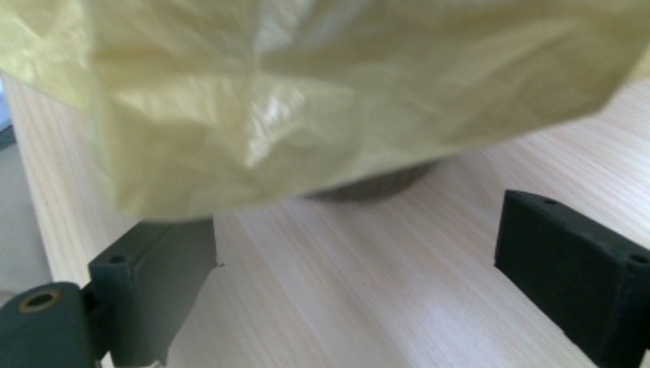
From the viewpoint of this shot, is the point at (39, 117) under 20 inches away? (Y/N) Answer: Y.
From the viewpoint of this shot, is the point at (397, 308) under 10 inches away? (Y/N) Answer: Y.
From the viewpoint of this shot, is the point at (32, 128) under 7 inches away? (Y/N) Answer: N.
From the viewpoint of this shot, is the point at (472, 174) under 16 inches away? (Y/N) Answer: Y.
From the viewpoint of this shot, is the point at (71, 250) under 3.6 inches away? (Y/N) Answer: N.
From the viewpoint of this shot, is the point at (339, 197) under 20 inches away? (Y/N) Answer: Y.
